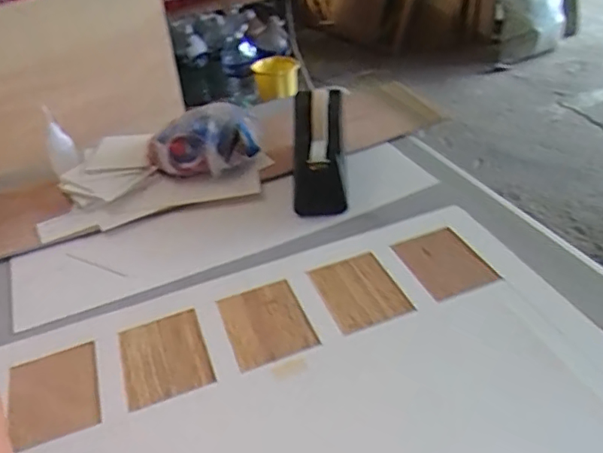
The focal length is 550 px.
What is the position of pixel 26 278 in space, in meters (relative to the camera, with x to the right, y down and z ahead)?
(-0.358, 0.067, 0.723)

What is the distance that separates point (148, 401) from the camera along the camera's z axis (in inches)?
21.50

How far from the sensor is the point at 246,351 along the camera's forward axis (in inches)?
22.80

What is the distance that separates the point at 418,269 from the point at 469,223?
109 millimetres

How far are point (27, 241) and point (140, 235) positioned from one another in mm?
214

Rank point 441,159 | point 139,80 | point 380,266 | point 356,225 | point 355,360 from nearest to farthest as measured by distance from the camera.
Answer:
point 355,360
point 380,266
point 356,225
point 441,159
point 139,80

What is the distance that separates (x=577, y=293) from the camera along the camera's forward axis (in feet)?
2.039

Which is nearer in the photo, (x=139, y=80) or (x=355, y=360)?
(x=355, y=360)

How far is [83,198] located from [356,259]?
41.7cm

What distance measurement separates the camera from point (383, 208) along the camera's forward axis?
79.9cm

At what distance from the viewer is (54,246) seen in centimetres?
75.5

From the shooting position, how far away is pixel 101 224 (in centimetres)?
79.4

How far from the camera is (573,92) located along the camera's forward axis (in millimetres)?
2497

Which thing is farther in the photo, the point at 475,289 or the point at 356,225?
the point at 356,225

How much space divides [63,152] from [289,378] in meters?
0.625

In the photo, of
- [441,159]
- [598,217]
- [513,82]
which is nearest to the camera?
[441,159]

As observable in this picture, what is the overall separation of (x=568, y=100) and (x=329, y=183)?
2131mm

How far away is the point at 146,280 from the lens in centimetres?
69.8

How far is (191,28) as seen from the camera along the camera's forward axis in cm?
273.4

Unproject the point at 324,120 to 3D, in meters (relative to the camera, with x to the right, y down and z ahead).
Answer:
(0.032, -0.148, 0.776)

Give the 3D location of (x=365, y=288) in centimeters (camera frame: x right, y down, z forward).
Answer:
(7.4, 7.2, 64.5)

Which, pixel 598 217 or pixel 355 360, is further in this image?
pixel 598 217

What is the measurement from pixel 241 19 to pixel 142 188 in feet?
7.033
